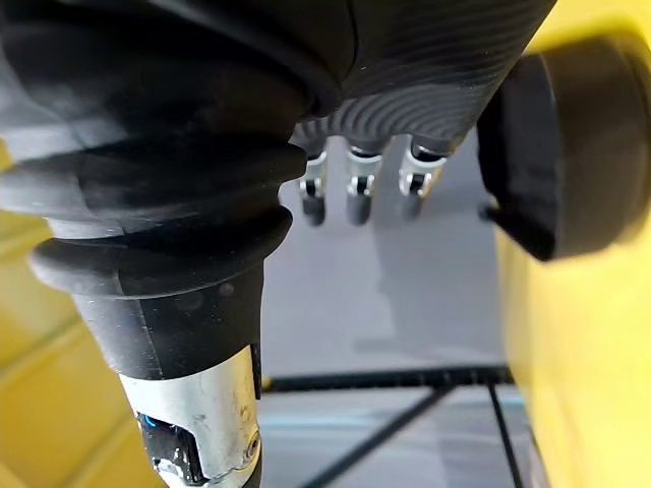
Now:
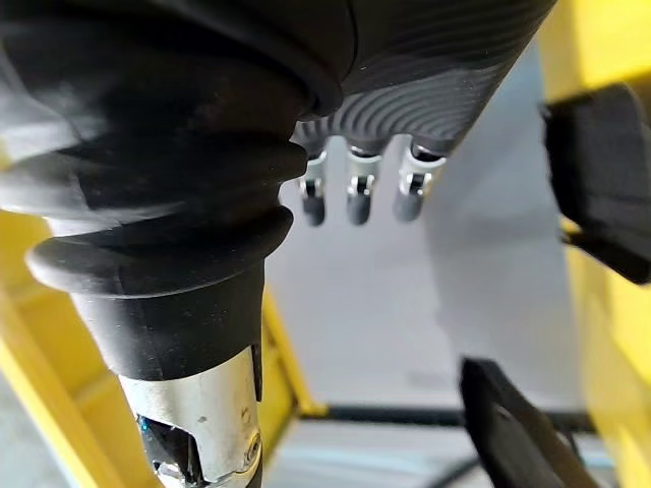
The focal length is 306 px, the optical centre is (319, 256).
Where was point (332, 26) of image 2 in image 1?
on the gripper
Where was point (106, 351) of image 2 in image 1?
on the gripper
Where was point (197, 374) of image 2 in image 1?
on the gripper
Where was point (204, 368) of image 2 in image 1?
on the gripper
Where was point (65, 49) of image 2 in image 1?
on the gripper
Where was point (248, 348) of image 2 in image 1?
on the gripper
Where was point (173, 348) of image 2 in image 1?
on the gripper
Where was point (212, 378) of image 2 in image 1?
on the gripper
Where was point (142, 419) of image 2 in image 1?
on the gripper
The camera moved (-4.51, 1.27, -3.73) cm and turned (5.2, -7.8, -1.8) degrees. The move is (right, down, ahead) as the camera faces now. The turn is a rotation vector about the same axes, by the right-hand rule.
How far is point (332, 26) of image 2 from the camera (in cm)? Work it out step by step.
Match in image 1: it moves with the camera, so can't triangulate
Depth ≈ 5.2 cm
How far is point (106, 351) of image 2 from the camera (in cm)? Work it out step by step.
Match in image 1: it moves with the camera, so can't triangulate
Depth ≈ 6.3 cm
